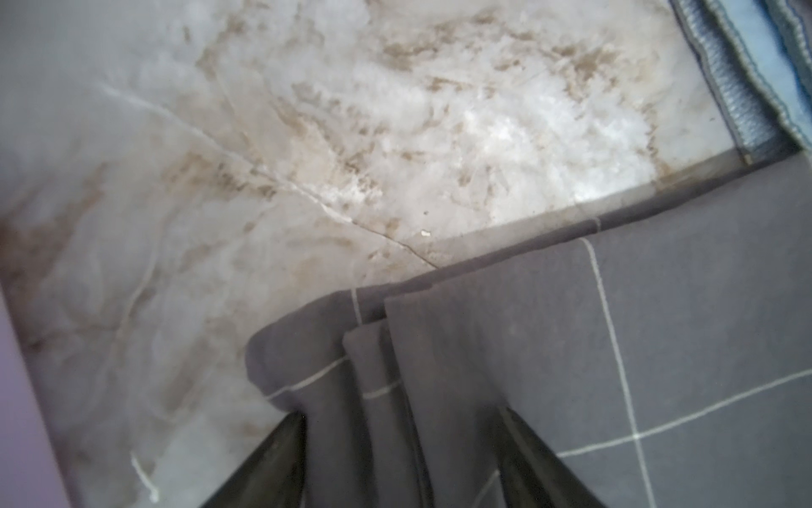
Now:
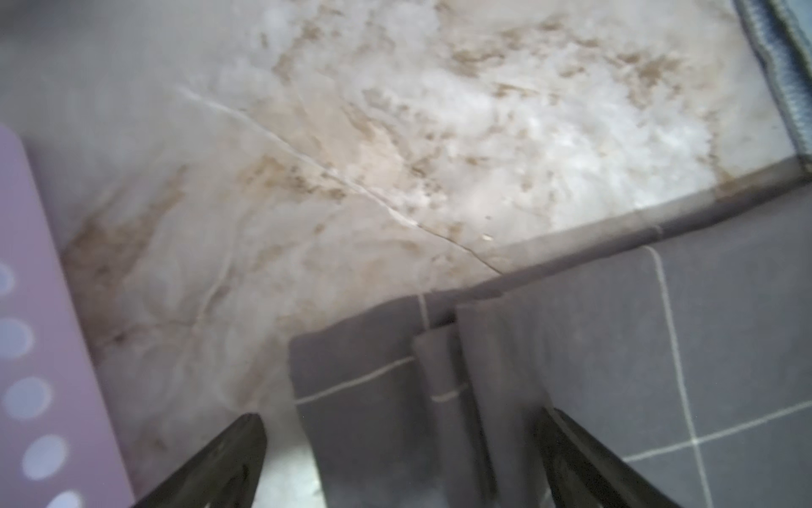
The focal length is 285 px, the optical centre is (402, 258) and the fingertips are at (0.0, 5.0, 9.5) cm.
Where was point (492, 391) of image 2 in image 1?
[421, 386]
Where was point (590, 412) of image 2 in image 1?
[528, 407]
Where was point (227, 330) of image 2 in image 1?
[154, 334]
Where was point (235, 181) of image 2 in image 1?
[159, 179]
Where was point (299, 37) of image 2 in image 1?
[224, 31]
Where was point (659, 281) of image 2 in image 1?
[594, 273]
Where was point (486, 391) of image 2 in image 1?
[416, 386]
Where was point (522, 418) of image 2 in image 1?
[456, 413]
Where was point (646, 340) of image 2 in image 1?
[584, 333]
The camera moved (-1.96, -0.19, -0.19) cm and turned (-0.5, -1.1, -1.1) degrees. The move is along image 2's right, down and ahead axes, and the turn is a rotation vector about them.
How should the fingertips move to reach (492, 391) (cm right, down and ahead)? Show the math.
Same point in image 1: (421, 386)
Lens distortion: small
Corrected for the turn = (421, 386) rotated by (0.5, 1.1, 1.1) degrees = (424, 384)
Parallax in x = 424 - 492 = -68 px
Pixels from centre = 424 - 402 = 22 px
Depth = (focal length · move right - pixels from centre · move ahead) / parallax = (285 · (-1.96) - 22 · (-0.19)) / (-68) = (-558.6 - (-4.18)) / (-68) = -554.42 / (-68) = 8.2 cm
Right of the camera ≈ 2.6 cm
Down from the camera ≈ 3.6 cm
From the fingertips = (right, down, depth) - fingertips = (2.6, 3.6, 8.2) - (0.0, 5.0, 9.5) = (2.6, -1.4, -1.3) cm
Between the fingers? no
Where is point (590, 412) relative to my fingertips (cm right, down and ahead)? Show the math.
Same point in image 1: (528, 407)
Lens distortion: small
Corrected for the turn = (528, 407) rotated by (0.5, 1.1, 1.1) degrees = (531, 408)
Parallax in x = 531 - 590 = -59 px
Pixels from centre = 531 - 402 = 129 px
Depth = (focal length · move right - pixels from centre · move ahead) / parallax = (285 · (-1.96) - 129 · (-0.19)) / (-59) = (-558.6 - (-24.51)) / (-59) = -534.09 / (-59) = 9.1 cm
Right of the camera ≈ 6.0 cm
Down from the camera ≈ 4.6 cm
From the fingertips = (right, down, depth) - fingertips = (6.0, 4.6, 9.1) - (0.0, 5.0, 9.5) = (6.0, -0.4, -0.4) cm
Between the fingers? no
